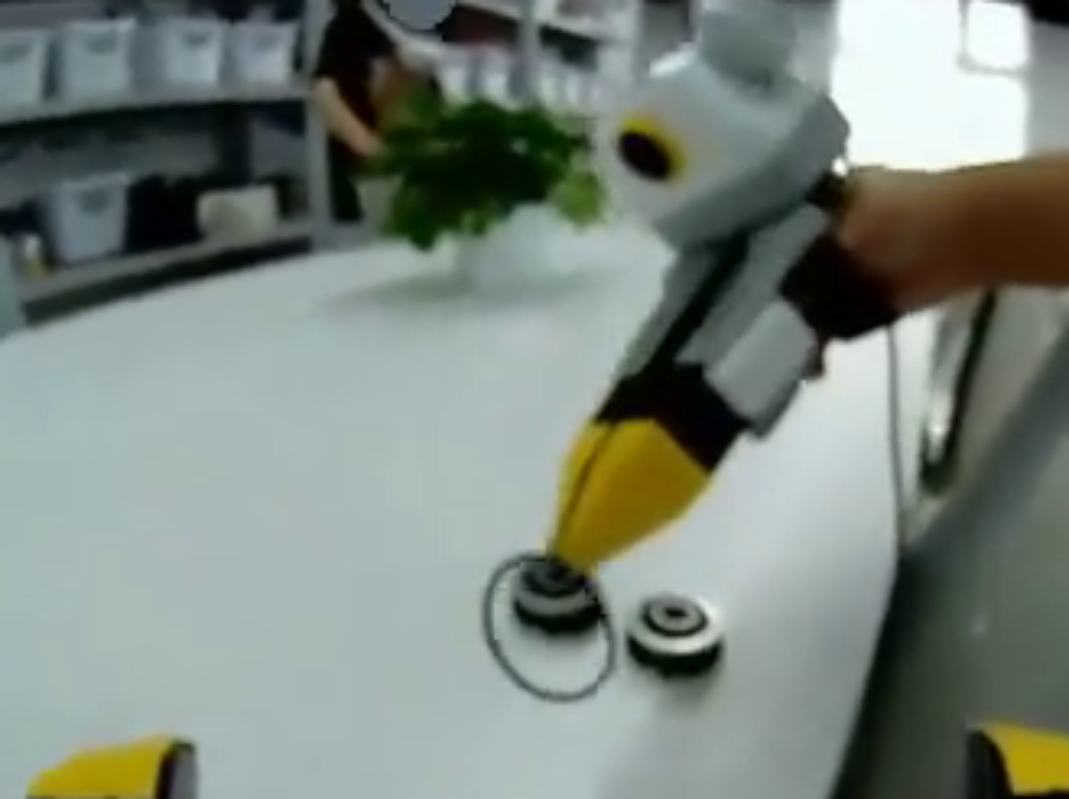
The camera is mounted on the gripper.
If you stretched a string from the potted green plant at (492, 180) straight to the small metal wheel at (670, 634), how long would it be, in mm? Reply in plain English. Between the potted green plant at (492, 180) and the small metal wheel at (670, 634), the distance is 734mm.
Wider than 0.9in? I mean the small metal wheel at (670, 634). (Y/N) Y
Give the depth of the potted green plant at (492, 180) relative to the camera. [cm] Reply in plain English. The potted green plant at (492, 180) appears at a camera distance of 86.7cm.
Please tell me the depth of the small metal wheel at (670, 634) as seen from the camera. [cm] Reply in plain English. The camera is separated from the small metal wheel at (670, 634) by 27.5cm.
